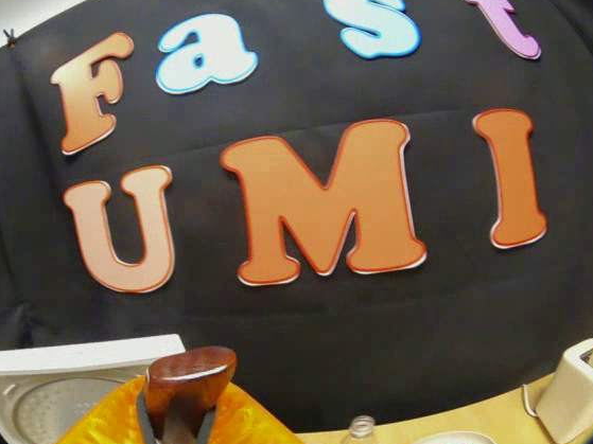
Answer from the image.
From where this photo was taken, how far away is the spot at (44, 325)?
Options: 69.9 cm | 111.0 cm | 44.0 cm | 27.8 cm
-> 69.9 cm
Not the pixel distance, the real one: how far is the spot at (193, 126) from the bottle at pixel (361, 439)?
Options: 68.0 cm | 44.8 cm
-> 68.0 cm
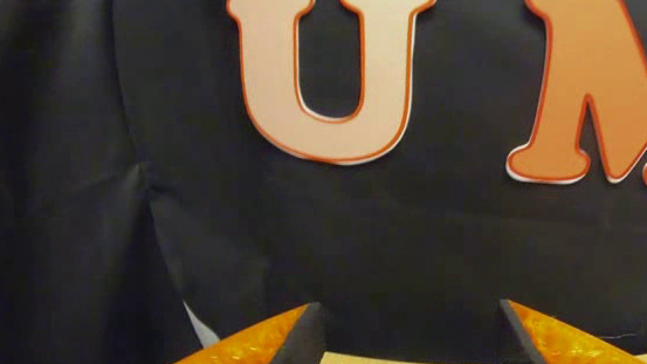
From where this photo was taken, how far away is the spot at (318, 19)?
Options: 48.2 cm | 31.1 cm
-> 48.2 cm
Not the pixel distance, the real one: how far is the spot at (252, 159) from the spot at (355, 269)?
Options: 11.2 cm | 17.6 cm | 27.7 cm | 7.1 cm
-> 27.7 cm
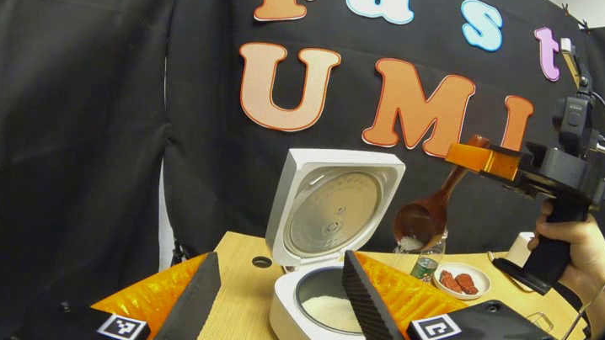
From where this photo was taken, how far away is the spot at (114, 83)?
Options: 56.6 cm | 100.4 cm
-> 56.6 cm
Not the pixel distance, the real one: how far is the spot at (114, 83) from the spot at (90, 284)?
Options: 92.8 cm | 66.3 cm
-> 66.3 cm
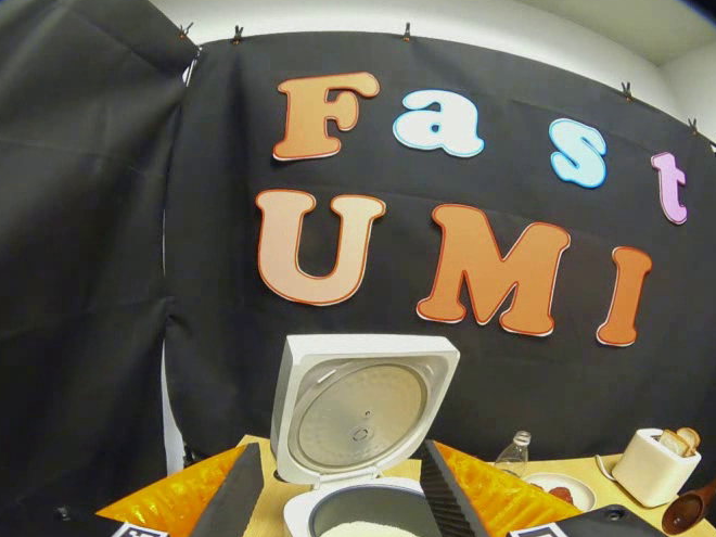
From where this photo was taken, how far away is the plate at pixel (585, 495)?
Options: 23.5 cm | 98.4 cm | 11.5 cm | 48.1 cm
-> 48.1 cm
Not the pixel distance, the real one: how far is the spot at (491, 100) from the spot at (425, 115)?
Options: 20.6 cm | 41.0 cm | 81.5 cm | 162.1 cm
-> 20.6 cm
